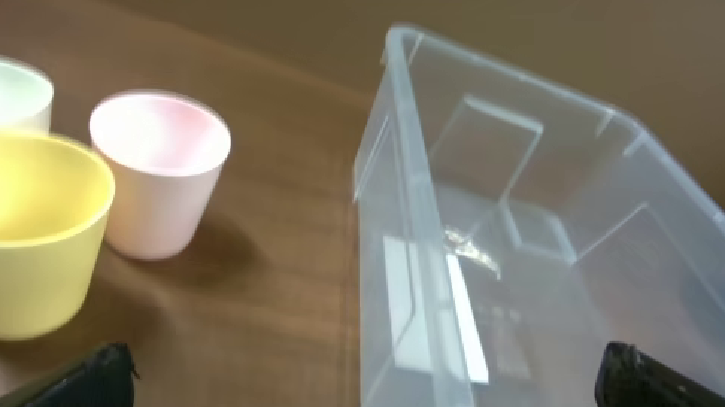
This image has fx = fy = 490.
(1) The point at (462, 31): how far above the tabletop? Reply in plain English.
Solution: It's 115 millimeters up.
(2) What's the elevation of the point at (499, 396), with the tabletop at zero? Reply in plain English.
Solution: Its height is 0 millimeters.
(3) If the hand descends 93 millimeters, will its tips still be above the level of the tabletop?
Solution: Yep.
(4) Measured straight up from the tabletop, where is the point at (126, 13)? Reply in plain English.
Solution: It's 0 millimeters up.
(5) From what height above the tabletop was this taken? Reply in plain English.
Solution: The camera is at 256 millimeters.
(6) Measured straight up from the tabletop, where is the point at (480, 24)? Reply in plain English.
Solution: It's 131 millimeters up.
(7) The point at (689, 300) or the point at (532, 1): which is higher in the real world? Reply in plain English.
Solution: It's the point at (532, 1).
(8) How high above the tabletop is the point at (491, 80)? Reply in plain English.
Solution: Its height is 116 millimeters.
